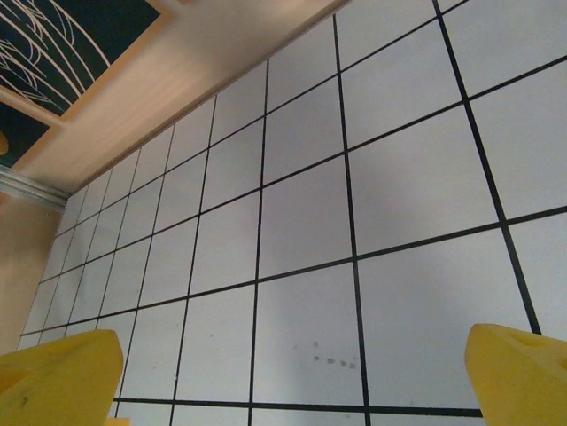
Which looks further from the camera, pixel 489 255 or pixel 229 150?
pixel 229 150

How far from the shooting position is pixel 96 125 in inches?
24.73

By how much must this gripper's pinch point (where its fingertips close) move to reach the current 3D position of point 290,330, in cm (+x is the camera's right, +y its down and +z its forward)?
(0.3, 5.5, 18.3)

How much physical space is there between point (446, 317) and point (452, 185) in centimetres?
8.8

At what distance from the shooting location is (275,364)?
27.3cm

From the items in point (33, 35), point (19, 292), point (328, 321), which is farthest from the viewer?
point (19, 292)

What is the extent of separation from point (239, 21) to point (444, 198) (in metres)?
0.360

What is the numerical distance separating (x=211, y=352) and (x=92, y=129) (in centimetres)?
51.0

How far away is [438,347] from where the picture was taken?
206 mm

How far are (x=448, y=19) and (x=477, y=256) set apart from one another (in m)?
0.208

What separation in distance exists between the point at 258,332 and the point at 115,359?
216 mm

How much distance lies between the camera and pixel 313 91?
1.216ft

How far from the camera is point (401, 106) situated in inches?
11.39

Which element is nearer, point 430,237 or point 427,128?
point 430,237

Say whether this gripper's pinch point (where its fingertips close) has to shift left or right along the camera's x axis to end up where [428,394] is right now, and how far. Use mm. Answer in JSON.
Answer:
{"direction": "right", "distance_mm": 81}

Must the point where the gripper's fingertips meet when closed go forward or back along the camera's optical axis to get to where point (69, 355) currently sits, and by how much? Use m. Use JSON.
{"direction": "back", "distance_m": 0.017}

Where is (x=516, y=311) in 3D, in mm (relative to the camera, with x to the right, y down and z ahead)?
(126, 51, 188)

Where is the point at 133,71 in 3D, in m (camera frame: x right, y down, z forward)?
(-0.226, -0.219, 0.524)

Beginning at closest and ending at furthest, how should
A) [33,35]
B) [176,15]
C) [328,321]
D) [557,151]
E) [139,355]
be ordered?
[557,151] → [328,321] → [139,355] → [176,15] → [33,35]

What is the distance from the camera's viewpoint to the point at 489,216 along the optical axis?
215 millimetres

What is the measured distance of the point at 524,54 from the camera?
239 mm

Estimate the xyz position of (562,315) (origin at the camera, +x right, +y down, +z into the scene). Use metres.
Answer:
(0.141, 0.050, 0.175)

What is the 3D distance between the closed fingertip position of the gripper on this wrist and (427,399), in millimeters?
150

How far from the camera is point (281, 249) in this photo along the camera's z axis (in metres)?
0.314

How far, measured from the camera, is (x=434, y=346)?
0.678 feet

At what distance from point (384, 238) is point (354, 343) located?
7.7cm

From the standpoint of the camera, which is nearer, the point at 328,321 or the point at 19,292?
the point at 328,321
